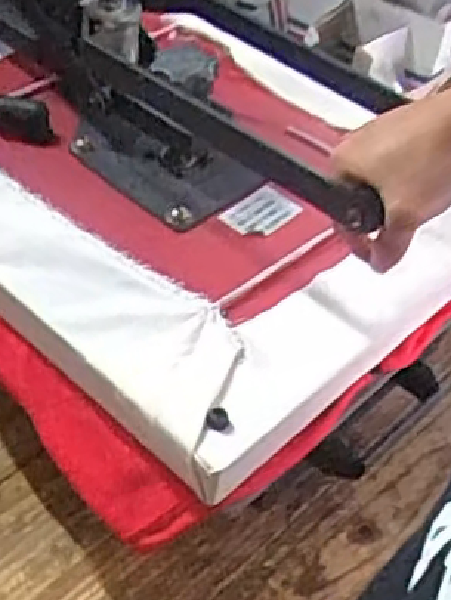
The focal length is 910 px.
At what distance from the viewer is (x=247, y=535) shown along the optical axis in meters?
0.737

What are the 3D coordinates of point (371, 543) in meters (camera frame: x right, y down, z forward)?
(0.119, 0.199, 0.747)

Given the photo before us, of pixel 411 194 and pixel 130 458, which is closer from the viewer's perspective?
pixel 411 194

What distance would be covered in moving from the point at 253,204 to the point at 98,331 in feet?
0.616

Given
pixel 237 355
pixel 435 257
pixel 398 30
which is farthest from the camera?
pixel 398 30

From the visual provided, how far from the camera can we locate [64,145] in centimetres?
75.6

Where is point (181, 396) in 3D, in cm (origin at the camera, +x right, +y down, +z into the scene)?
(-2.9, 6.3, 58.9)

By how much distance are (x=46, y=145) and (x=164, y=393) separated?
0.274m

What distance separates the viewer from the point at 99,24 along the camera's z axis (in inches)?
28.31

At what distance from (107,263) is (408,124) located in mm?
236

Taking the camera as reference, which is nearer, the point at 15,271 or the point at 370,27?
the point at 15,271

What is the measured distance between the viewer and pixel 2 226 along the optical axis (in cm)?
68.8

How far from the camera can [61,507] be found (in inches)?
28.76

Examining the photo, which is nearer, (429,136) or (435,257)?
(429,136)

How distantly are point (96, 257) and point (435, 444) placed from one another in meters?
0.360

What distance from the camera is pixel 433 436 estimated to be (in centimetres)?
83.3

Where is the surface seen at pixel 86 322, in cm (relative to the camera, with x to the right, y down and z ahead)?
(-9.7, 1.6, 63.2)

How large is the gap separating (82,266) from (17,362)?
85mm

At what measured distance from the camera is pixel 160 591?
69.3 cm

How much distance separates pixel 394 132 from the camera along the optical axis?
58.0 cm

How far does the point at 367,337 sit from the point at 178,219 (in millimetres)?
175

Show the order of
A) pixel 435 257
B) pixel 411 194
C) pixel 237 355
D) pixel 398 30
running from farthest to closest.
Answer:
pixel 398 30, pixel 435 257, pixel 237 355, pixel 411 194

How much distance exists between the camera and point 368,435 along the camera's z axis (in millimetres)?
822
